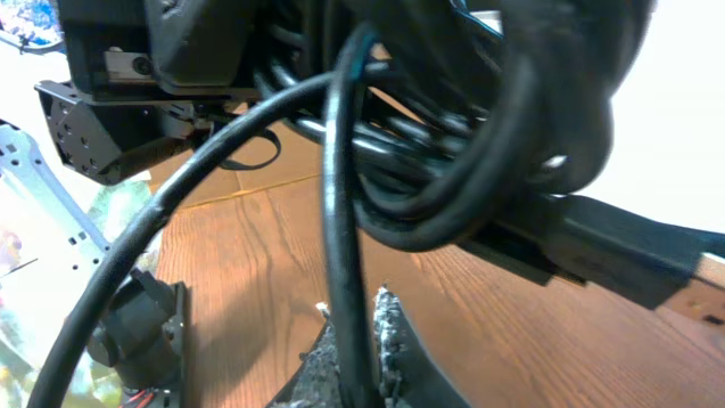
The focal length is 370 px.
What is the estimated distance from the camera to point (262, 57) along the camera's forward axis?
10.6 centimetres

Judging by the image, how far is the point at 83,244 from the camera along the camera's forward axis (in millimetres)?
383

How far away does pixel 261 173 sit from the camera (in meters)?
1.019

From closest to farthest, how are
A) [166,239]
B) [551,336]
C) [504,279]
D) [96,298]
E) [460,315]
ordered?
[96,298] < [551,336] < [460,315] < [504,279] < [166,239]

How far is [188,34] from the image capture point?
94 millimetres

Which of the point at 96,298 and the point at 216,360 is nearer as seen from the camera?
the point at 96,298

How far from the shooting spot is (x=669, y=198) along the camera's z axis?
568 mm

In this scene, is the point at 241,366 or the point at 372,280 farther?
the point at 372,280

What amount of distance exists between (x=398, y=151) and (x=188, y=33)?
6.6 centimetres

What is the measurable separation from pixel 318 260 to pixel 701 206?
60.7 centimetres

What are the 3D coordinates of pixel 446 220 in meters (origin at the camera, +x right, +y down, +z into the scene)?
(0.013, 0.003, 0.059)

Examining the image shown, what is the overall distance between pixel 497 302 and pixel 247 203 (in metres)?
0.668

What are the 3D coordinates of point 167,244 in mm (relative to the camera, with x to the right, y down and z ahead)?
(-440, 91, 829)

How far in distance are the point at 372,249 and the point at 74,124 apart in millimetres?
556

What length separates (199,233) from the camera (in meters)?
0.853

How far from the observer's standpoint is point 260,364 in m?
0.505

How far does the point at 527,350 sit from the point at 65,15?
533 mm

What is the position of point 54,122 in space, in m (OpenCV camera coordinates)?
(-0.181, -0.048, 0.214)

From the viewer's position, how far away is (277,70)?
10.0 cm

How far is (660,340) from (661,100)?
13.46 inches

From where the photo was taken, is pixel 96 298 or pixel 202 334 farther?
pixel 202 334

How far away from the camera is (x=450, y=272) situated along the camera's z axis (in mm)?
626

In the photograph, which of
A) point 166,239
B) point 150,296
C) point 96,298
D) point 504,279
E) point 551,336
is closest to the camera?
point 96,298
